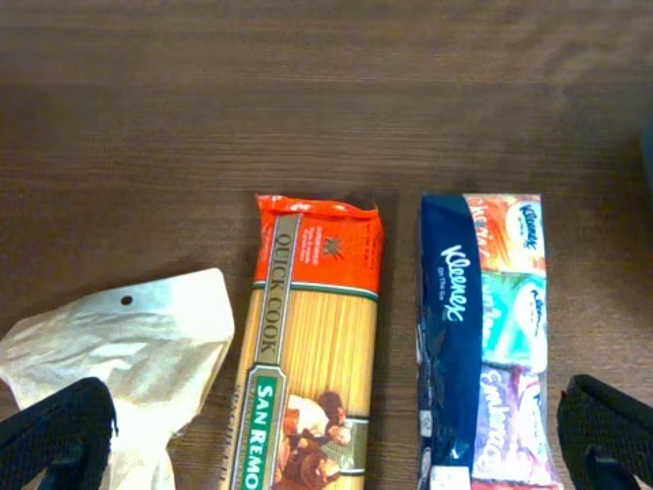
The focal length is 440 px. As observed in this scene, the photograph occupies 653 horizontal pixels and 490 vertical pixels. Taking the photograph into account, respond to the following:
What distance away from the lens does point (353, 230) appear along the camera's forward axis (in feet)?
0.976

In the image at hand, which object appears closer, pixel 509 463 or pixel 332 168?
pixel 509 463

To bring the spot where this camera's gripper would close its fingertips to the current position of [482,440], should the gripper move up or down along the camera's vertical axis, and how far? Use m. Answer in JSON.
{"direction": "down", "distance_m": 0.061}

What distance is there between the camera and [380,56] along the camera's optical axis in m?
0.392

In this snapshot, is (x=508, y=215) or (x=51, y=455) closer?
(x=51, y=455)

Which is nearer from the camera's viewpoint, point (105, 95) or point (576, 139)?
point (576, 139)

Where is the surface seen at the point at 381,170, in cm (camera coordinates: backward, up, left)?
(-34.9, 5.9, -4.4)

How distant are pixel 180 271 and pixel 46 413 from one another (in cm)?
26.8

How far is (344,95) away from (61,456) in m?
0.350

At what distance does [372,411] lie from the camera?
0.932 ft

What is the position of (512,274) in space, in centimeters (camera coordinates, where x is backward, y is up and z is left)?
(-24.2, -1.6, -10.4)

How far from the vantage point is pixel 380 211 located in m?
0.336

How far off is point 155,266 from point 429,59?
0.287 meters

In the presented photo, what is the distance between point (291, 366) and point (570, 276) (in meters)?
0.201

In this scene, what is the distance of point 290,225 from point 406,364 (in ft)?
0.399

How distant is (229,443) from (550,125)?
33.1cm

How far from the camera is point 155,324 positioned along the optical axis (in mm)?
302

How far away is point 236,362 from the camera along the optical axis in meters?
0.303

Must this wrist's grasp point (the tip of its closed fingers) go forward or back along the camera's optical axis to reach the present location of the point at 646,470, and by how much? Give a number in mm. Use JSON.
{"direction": "back", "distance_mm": 26}

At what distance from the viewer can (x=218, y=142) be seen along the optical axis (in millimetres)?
377

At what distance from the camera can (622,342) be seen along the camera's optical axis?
28.1 centimetres

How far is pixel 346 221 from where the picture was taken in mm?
301

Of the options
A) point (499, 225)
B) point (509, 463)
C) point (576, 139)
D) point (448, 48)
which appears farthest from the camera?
point (448, 48)

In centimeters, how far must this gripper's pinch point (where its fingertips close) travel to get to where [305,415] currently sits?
17.5

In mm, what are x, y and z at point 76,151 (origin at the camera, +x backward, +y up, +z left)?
(-390, 80, 215)

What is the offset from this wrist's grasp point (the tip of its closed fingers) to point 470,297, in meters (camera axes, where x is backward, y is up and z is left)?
(-0.141, 0.006, -0.074)

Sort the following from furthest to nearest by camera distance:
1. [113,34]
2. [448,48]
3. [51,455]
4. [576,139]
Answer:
1. [113,34]
2. [448,48]
3. [576,139]
4. [51,455]
